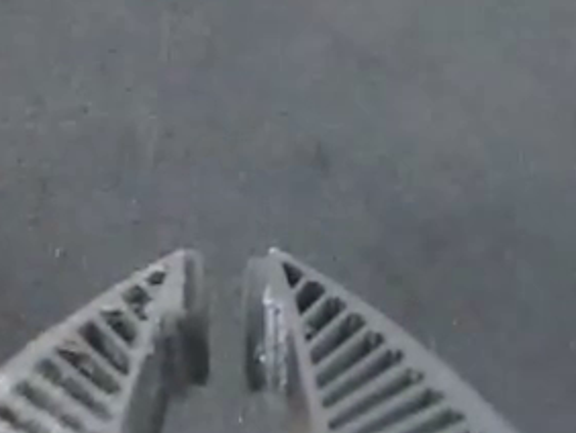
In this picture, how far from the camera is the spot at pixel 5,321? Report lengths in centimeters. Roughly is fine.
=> Around 21 cm.
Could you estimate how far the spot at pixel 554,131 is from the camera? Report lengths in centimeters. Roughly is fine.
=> It's 22 cm away.
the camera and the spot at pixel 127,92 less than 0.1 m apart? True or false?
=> False
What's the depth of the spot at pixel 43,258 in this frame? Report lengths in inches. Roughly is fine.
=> Somewhere near 8 in.
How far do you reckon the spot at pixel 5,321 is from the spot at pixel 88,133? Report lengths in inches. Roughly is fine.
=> About 2 in.
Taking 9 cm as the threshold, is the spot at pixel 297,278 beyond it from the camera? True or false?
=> True
